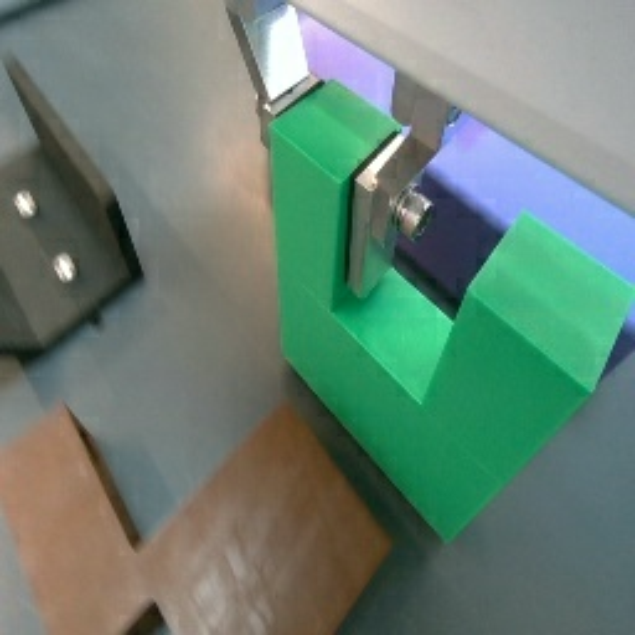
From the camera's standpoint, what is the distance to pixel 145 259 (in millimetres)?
228

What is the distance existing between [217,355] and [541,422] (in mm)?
151

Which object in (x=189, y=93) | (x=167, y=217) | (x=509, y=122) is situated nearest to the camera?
(x=509, y=122)

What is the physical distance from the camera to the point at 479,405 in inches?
4.37

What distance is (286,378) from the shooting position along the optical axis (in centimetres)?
19.9

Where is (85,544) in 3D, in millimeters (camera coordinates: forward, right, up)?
(134, -79, -60)

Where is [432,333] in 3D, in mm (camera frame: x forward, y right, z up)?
(146, 46, -5)

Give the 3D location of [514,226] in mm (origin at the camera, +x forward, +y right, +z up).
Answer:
(106, 56, 19)

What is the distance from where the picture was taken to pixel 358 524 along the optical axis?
0.462 feet

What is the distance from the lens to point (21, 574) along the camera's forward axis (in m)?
0.156

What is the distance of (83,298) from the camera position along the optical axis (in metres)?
0.207

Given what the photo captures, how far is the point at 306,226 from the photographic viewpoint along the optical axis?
13.4 centimetres

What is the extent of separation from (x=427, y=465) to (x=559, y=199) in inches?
4.80

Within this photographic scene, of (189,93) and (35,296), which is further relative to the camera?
(189,93)

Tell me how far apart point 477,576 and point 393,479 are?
4.5cm

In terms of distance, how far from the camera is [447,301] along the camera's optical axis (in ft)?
0.735

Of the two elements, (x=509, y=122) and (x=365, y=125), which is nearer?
(x=509, y=122)

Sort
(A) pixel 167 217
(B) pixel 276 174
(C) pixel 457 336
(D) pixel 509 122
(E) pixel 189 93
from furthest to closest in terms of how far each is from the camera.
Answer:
(E) pixel 189 93, (A) pixel 167 217, (B) pixel 276 174, (C) pixel 457 336, (D) pixel 509 122

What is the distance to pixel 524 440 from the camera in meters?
0.104

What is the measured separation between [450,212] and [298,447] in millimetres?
117

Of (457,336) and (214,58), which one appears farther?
(214,58)

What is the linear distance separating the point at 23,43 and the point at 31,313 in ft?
0.740
